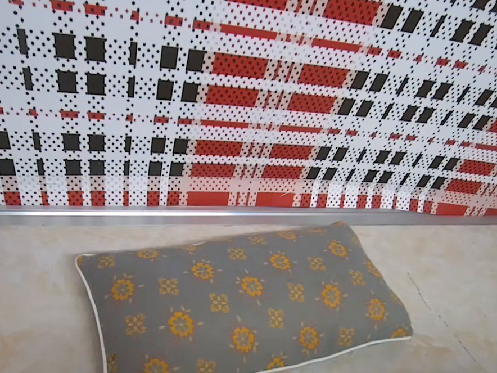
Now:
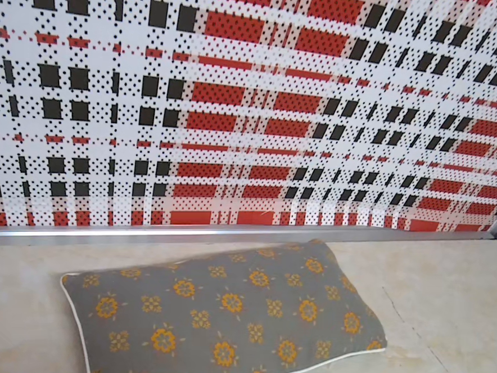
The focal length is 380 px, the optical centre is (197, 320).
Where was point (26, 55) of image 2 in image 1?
[40, 24]
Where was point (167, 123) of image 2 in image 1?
[185, 97]
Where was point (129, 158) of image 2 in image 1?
[145, 135]
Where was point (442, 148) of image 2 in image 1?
[475, 126]
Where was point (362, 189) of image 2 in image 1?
[388, 170]
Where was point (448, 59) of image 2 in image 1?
[488, 27]
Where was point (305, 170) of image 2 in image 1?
[329, 149]
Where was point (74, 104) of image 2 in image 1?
[90, 77]
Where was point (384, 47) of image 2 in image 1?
[419, 14]
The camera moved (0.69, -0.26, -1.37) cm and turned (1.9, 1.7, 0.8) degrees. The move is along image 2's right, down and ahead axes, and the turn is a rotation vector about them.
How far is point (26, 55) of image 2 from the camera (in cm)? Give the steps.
In image 1: (40, 24)
Lens distortion: small, but non-square pixels can throw off triangulation
Estimated depth ~ 38.1 cm
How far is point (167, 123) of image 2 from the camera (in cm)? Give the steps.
In image 1: (185, 97)
Lens distortion: small, but non-square pixels can throw off triangulation
Estimated depth ~ 48.0 cm
